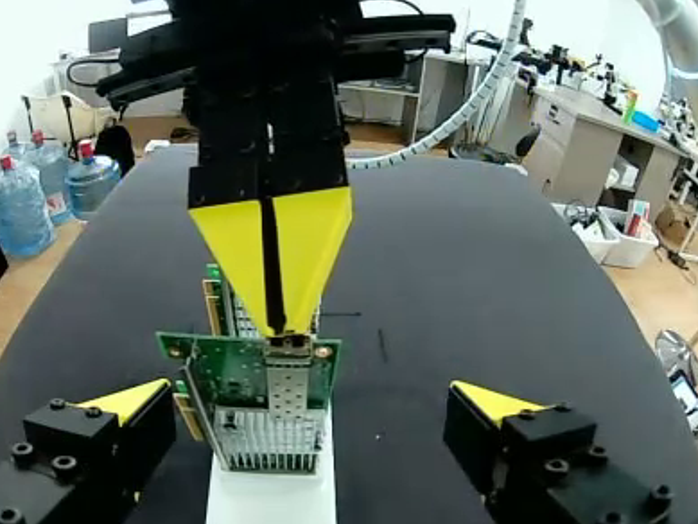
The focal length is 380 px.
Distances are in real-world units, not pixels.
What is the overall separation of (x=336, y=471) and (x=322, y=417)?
0.10 meters

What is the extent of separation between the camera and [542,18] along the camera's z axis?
7.298 ft

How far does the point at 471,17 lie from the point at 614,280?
2.14m

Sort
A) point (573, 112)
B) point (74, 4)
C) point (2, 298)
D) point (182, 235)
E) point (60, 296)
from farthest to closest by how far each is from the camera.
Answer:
point (74, 4) → point (573, 112) → point (2, 298) → point (182, 235) → point (60, 296)

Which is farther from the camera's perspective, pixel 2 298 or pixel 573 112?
pixel 573 112

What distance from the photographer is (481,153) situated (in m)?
1.71

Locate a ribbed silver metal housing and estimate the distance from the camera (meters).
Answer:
(264, 438), 0.166 meters

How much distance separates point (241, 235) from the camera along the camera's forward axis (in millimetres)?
105

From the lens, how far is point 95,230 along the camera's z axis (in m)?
0.39

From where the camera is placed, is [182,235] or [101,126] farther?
[101,126]

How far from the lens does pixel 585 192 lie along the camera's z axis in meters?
1.80

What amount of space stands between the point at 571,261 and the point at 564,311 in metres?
0.11

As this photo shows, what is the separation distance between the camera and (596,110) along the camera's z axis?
68.45 inches

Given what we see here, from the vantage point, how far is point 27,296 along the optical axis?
113.6 cm

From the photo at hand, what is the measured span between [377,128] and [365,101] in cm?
24.0

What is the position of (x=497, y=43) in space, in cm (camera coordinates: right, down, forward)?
(98.6, -135.9, 198.0)

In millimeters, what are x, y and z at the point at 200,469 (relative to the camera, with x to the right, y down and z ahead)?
(-96, 141, 211)

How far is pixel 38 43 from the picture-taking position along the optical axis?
1.48m
